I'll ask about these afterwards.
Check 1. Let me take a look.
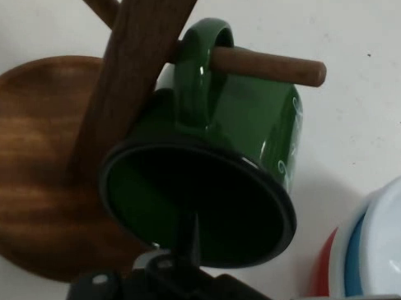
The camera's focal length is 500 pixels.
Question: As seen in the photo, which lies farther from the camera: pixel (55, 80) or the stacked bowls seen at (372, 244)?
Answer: Pixel (55, 80)

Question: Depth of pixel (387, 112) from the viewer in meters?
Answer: 0.444 m

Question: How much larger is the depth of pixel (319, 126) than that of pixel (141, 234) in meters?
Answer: 0.149 m

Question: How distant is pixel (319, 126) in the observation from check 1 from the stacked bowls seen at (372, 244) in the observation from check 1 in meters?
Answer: 0.162 m

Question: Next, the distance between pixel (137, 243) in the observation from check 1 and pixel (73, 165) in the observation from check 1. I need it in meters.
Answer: 0.059 m

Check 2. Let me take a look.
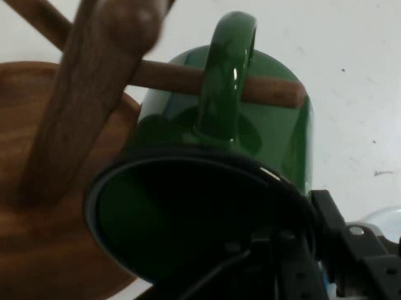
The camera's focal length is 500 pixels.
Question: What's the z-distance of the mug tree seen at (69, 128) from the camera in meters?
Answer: 0.195 m

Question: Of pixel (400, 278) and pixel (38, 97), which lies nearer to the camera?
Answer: Pixel (400, 278)

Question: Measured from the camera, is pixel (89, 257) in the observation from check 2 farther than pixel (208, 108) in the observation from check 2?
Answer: Yes

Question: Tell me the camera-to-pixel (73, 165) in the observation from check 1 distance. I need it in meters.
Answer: 0.291 m

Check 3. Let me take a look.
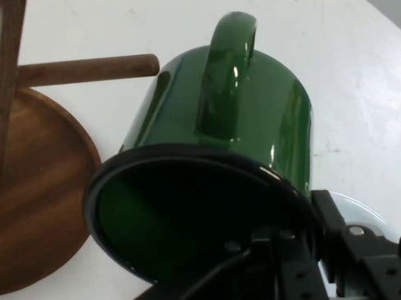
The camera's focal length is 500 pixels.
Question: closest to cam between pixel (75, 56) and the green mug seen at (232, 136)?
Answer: The green mug seen at (232, 136)

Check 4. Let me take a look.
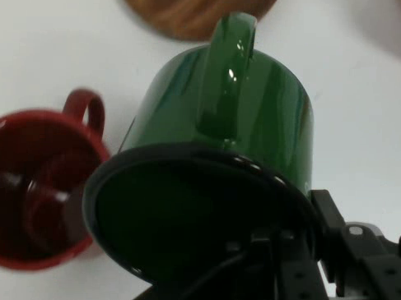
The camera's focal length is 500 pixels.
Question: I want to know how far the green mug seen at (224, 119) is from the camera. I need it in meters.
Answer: 0.153 m

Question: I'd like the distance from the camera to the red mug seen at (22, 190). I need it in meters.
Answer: 0.375 m

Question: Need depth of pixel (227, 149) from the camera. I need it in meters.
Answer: 0.153 m

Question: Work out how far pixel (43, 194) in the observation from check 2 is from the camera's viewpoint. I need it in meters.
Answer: 0.260 m

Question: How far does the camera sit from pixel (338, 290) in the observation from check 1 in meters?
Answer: 0.268 m

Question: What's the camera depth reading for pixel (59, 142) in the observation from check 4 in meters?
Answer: 0.364 m

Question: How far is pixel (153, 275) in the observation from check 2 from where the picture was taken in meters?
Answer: 0.210 m

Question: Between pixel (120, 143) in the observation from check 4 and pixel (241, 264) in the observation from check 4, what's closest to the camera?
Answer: Pixel (241, 264) in the observation from check 4

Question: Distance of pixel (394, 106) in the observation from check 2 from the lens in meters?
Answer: 0.462 m

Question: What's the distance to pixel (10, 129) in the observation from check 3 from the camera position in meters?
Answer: 0.341 m

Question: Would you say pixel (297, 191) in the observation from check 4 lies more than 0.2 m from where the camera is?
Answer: No

